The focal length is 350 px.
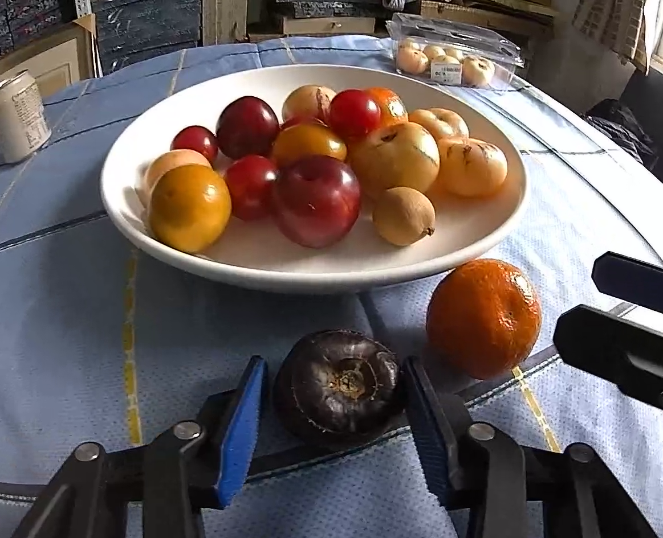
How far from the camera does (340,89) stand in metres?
0.28

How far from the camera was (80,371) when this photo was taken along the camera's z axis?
0.12 meters

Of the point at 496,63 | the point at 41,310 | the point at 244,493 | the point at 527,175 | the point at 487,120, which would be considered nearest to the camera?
the point at 244,493

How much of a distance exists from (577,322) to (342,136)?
14.1cm

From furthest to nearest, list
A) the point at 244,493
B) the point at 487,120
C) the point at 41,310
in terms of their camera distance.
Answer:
the point at 487,120 > the point at 41,310 > the point at 244,493

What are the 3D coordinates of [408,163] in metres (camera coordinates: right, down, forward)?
(0.036, -0.051, 0.159)

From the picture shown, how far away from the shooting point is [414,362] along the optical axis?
11.1 cm

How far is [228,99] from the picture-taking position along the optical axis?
0.834 feet

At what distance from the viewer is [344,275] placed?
115 mm

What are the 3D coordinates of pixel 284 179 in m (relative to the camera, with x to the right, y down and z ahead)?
(-0.019, -0.037, 0.140)

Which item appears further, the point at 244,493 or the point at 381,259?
the point at 381,259

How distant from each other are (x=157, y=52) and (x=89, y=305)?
125.3cm

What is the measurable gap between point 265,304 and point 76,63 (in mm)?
1253

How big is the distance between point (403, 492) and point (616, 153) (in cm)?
44.9

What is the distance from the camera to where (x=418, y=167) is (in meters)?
0.16

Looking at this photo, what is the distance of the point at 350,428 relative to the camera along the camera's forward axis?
0.10m

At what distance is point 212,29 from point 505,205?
127.4 centimetres

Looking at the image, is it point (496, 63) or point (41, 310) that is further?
point (496, 63)

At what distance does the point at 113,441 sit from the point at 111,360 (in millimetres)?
37

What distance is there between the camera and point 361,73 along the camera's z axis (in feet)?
0.91

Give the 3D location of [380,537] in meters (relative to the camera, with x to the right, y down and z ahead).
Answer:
(0.016, 0.089, 0.090)

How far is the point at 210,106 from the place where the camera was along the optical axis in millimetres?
244

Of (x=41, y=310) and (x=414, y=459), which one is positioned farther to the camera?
(x=41, y=310)
